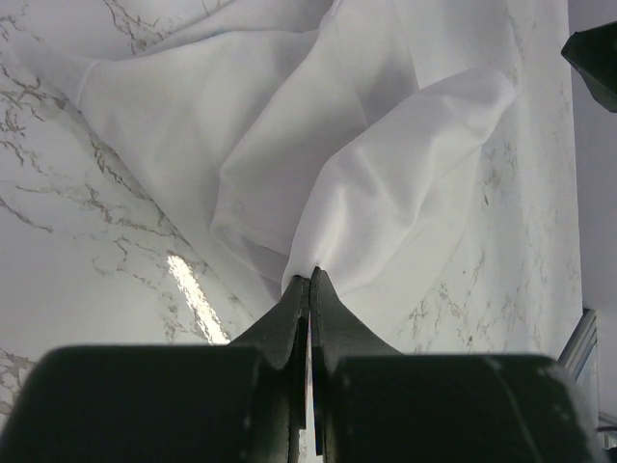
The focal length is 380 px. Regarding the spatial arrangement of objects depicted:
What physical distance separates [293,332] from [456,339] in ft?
1.138

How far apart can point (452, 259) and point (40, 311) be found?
0.324m

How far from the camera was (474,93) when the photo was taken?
20.7cm

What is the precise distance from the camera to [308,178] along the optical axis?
0.671 ft

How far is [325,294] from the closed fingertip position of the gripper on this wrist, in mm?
34

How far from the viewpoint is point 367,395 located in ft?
0.103

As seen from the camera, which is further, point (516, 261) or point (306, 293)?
point (516, 261)

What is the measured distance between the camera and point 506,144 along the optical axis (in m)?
0.417

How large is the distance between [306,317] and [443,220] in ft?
0.555

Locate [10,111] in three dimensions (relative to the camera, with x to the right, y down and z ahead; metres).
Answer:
(-0.117, -0.047, 0.144)

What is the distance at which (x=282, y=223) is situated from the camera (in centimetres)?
19.5

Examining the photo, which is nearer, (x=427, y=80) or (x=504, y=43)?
(x=427, y=80)

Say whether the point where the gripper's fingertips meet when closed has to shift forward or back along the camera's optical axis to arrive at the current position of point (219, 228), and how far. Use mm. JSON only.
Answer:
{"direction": "forward", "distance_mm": 46}

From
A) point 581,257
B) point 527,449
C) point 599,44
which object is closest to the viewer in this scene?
point 527,449

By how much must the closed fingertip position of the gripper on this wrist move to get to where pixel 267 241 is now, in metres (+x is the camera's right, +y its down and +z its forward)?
(-0.022, -0.014, 0.047)

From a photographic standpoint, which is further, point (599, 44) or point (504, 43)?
point (504, 43)

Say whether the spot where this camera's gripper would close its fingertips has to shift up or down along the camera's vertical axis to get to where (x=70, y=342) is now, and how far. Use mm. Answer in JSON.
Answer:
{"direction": "down", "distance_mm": 30}

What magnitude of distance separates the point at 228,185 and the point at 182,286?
0.057 metres

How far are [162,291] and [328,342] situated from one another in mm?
134

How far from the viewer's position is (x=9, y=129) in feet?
0.474

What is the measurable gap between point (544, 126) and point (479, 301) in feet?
0.823

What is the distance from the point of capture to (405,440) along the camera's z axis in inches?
1.15

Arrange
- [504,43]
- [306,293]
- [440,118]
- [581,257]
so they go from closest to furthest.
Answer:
[306,293], [440,118], [504,43], [581,257]

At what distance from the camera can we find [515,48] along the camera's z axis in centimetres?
40.8

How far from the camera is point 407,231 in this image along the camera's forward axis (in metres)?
0.182

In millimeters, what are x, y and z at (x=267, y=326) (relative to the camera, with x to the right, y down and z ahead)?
(-11, 23, 91)

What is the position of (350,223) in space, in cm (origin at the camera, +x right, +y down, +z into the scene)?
(1.6, -0.4, 16.9)
